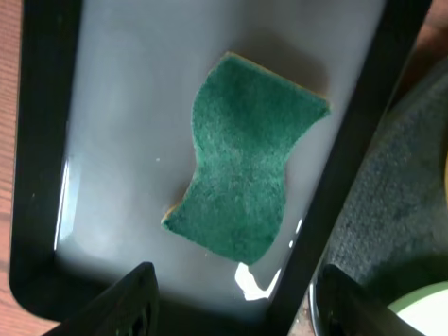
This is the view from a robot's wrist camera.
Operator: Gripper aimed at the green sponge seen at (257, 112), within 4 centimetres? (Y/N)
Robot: Y
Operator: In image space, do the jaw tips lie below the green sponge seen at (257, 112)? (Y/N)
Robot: Y
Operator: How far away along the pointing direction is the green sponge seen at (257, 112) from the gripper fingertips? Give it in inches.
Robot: 3.7
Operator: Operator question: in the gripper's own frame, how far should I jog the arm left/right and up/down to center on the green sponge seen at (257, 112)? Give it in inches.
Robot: right by 0.4 / up by 1.1
